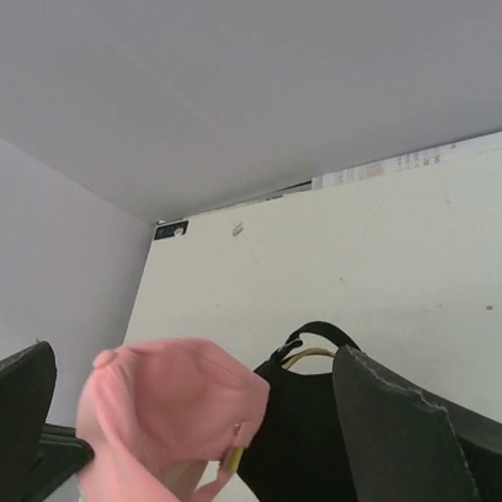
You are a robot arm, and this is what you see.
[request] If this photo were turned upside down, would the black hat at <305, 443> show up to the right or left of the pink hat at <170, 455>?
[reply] Left
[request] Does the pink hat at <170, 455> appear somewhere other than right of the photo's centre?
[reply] Yes
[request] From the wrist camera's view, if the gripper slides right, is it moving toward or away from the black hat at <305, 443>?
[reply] Toward
